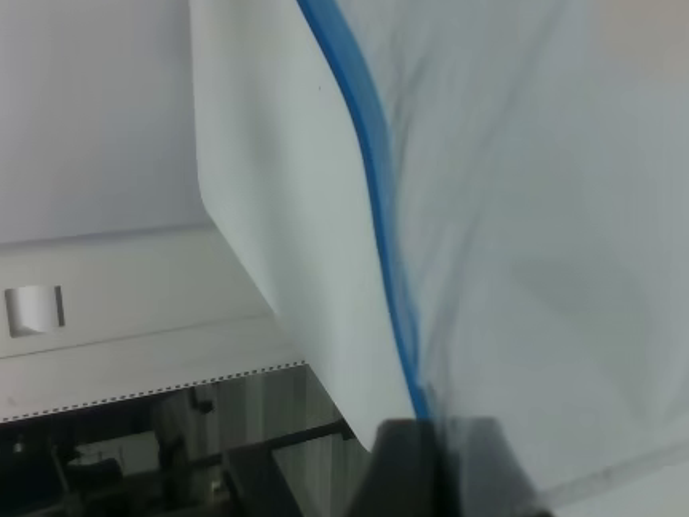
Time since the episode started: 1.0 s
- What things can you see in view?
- I can see a translucent plastic sheet or bag with a blue strip, a smooth white sheet-like surface, pale panels with a small recess, and dark gripper parts.
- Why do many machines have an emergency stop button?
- It lets someone halt the machine quickly if something dangerous happens.
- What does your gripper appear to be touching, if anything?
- The translucent plastic with the blue strip
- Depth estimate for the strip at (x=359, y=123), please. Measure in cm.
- 45.9 cm.
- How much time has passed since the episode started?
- 1.0 s has passed since the episode started.
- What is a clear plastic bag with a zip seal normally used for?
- Storing and sealing items
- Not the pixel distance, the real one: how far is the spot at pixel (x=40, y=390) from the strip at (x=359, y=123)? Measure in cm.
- 103.5 cm.
